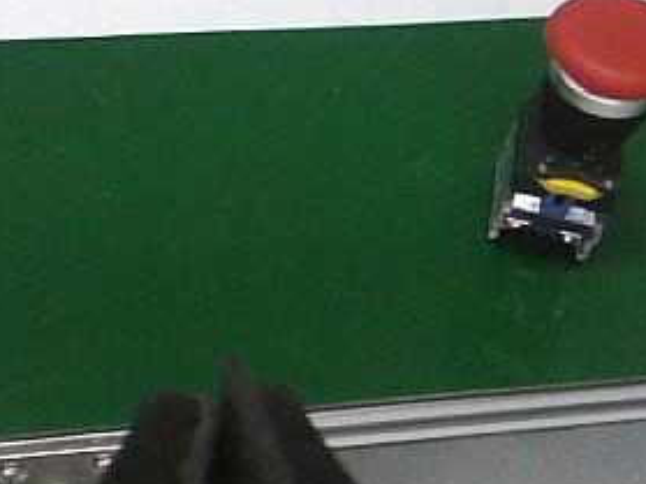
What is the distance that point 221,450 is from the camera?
4.49 inches

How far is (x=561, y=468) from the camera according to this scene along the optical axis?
0.371 m

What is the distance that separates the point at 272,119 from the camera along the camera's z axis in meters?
0.372

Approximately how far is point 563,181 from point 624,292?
0.043 m

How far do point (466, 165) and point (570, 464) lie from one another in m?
0.099

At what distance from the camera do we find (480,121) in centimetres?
38.4

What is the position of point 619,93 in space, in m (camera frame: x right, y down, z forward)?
(0.077, -0.039, 0.304)

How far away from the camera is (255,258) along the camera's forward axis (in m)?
0.337

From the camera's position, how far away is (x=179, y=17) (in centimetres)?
49.6

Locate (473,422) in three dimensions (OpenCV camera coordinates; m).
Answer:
(0.042, 0.050, 0.326)

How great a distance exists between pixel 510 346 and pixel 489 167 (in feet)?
0.221

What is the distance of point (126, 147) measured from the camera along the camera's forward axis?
0.356 metres

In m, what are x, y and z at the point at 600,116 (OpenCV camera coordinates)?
(0.074, -0.034, 0.315)

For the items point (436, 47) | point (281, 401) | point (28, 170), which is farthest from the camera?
point (436, 47)

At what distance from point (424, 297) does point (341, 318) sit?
26mm

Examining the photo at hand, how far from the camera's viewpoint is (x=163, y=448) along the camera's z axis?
10.2 cm

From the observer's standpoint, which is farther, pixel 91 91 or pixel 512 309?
pixel 91 91

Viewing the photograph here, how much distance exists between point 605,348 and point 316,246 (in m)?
0.087

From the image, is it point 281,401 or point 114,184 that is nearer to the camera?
point 281,401

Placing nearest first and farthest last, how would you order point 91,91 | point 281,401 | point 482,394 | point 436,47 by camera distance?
point 281,401 → point 482,394 → point 91,91 → point 436,47

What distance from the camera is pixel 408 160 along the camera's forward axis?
0.369 m
